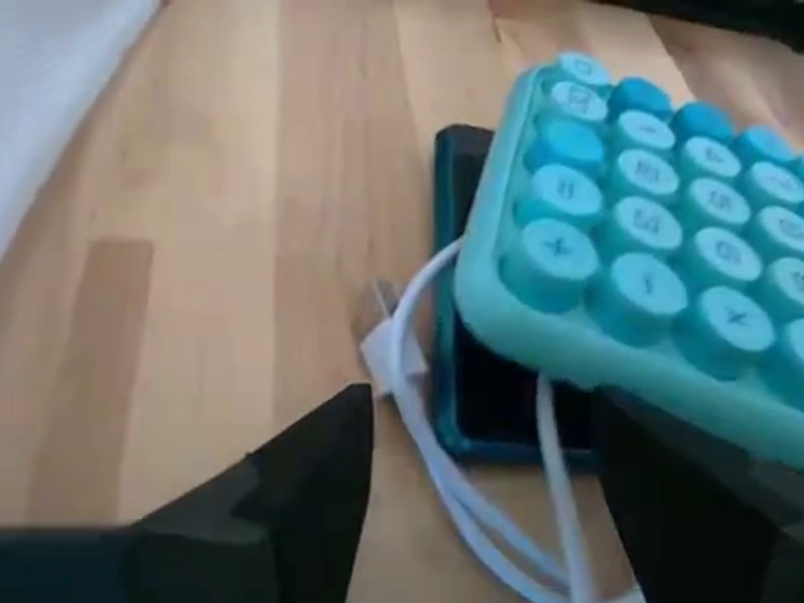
* **vertical error from the gripper's centerline to the teal calculator located at (699, 228), wrist view:** 27 mm up
* **left or right from the fingertips to the teal calculator located at (699, 228):** right
* **the teal calculator located at (699, 228) distance from viewpoint:** 137 mm
